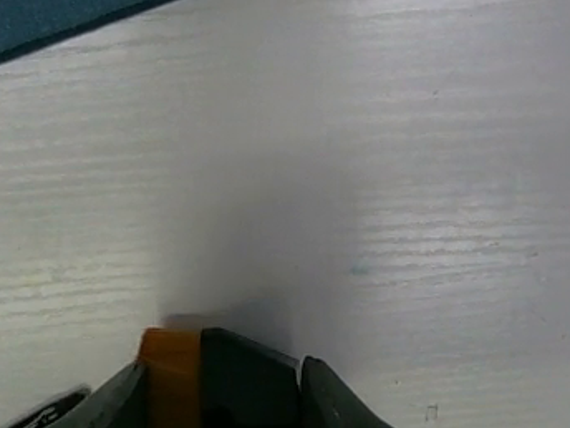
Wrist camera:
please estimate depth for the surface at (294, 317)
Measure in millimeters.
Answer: 167 millimeters
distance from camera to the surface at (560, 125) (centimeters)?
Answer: 15.7 centimeters
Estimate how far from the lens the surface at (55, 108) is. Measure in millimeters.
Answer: 154 millimeters
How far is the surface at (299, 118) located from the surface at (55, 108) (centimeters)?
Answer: 5.7 centimeters
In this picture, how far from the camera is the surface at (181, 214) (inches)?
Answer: 6.3 inches
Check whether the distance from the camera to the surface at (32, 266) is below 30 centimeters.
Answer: Yep
